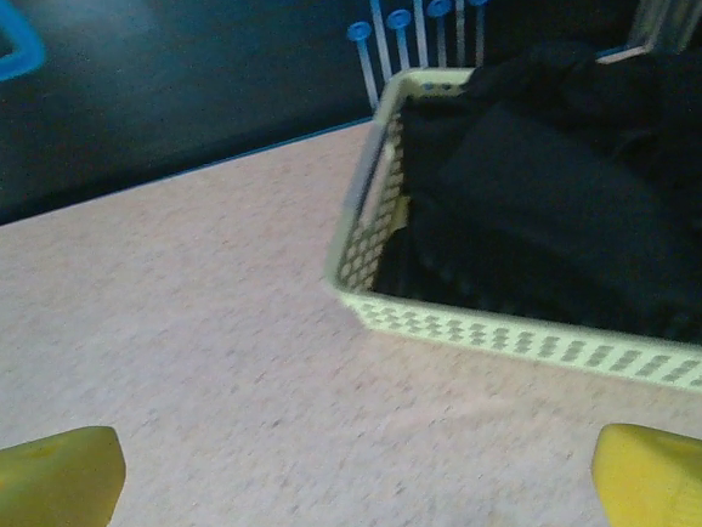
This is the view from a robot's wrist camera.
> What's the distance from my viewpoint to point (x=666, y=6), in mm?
428 mm
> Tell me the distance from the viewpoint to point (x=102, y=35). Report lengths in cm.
39.5 cm
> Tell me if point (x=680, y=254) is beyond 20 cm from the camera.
Yes
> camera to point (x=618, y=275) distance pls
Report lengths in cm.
26.9 cm
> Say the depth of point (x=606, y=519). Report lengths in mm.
283 mm
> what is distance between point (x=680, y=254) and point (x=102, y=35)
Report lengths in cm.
45.0 cm
